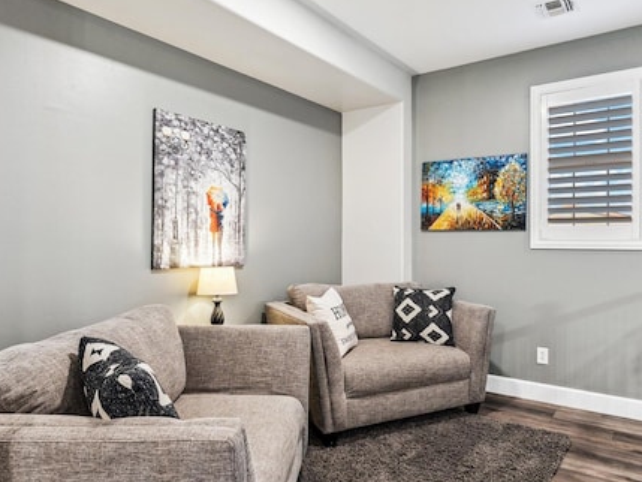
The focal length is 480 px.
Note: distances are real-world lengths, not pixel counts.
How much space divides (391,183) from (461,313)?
127cm

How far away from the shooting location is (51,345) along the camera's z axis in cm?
163

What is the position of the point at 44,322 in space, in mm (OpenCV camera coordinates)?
(-1263, 374, 2288)

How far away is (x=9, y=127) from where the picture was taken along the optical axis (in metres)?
2.18

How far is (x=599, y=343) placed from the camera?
3117mm

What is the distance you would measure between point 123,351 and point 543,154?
299 cm

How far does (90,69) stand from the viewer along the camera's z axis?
2.48 m

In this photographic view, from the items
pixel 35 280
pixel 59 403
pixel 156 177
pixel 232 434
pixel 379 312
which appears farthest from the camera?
pixel 379 312

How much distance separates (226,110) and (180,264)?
42.0 inches

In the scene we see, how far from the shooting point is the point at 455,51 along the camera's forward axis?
3.46 metres

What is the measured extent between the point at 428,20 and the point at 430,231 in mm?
1630

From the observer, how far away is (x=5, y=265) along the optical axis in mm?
2163

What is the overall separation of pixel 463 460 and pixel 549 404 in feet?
4.07

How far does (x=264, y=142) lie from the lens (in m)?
3.46

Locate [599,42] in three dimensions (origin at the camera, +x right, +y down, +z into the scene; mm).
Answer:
(1898, -1351, 3111)

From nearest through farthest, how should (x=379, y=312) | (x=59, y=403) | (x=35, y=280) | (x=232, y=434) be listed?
1. (x=232, y=434)
2. (x=59, y=403)
3. (x=35, y=280)
4. (x=379, y=312)

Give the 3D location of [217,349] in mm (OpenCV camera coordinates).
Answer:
(-488, 519, 2328)

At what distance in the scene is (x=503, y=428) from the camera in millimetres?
2808

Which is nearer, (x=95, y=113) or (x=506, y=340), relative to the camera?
(x=95, y=113)

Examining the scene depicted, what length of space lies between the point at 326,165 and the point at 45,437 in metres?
3.13

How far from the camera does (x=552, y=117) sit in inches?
130

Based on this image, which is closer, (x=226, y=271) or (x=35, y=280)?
(x=35, y=280)

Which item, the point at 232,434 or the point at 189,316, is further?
the point at 189,316
